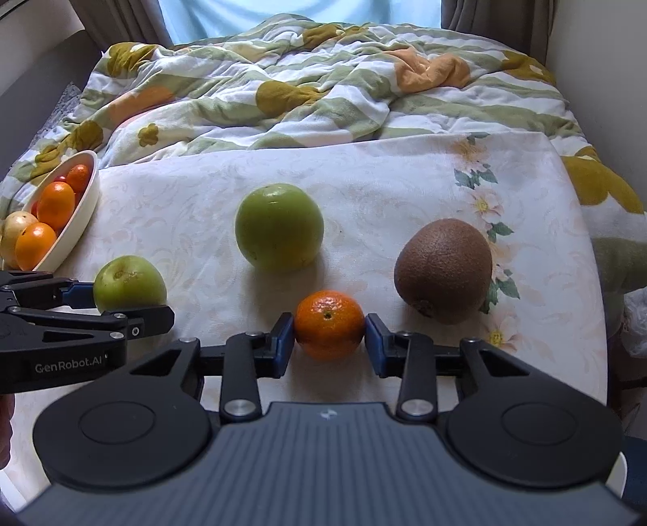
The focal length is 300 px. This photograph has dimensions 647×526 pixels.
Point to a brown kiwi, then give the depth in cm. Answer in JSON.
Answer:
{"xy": [443, 269], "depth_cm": 13.7}

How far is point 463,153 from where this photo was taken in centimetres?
22.4

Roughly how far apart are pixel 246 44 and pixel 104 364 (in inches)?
38.11

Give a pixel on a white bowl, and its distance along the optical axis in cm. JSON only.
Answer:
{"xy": [81, 227], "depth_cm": 22.5}

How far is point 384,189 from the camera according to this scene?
0.21 m

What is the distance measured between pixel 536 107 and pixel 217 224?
26.85 inches

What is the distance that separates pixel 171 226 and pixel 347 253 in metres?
0.14

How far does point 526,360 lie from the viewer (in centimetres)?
13.3

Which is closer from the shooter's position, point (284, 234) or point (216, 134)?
point (284, 234)

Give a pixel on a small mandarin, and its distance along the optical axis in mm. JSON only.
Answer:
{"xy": [328, 324], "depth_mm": 123}

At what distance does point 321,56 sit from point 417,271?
809 mm

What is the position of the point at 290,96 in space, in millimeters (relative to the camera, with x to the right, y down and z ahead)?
(-73, -308, 553)

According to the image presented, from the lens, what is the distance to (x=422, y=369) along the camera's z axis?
73 millimetres

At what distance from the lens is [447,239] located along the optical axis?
0.470 feet

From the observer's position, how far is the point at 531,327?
14.2 centimetres

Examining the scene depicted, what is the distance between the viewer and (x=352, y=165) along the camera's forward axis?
0.23m

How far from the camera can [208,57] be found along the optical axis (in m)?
0.69

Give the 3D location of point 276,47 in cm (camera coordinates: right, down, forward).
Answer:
(-15.6, -62.0, 77.6)

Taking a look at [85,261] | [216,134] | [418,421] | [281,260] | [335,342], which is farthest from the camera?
[216,134]

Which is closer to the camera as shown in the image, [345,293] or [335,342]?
[335,342]
